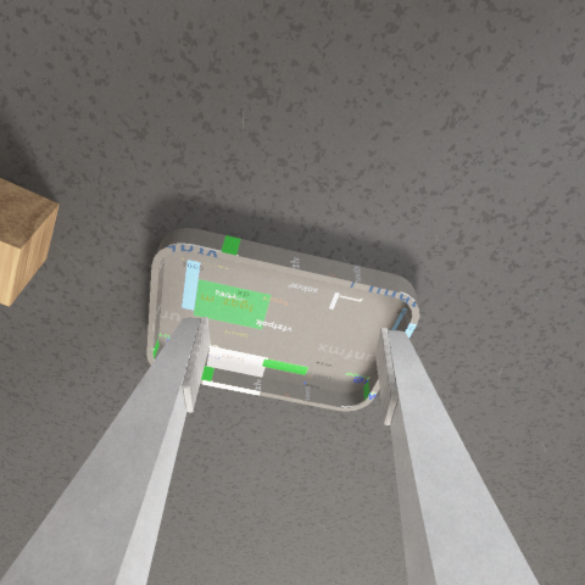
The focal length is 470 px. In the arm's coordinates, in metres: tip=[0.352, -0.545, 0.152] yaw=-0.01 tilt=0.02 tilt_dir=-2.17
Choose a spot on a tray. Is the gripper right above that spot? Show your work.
Tray: at (278, 317)
Spot straight below the gripper: (304, 191)
Gap right in the picture: about -0.010 m
Gap up in the picture: about -0.079 m
Picture right, in the arm's axes = (cos(yaw), sin(yaw)) = (cos(-0.01), sin(-0.01)) = (1.000, -0.010)
Picture up, in the arm's axes = (-sin(yaw), cos(yaw)) = (0.010, 1.000)
Move = gap right * picture right + gap up * picture up = -0.010 * (1.000, -0.010) + (-0.079) * (0.010, 1.000) = (-0.011, -0.079) m
Goal = tip + move = (0.352, -0.545) + (-0.011, -0.079) = (0.341, -0.624) m
Length of the move = sqrt((-0.011)^2 + (-0.079)^2) = 0.080 m
Lined up (within 0.02 m)? 0.080 >= 0.02, so no
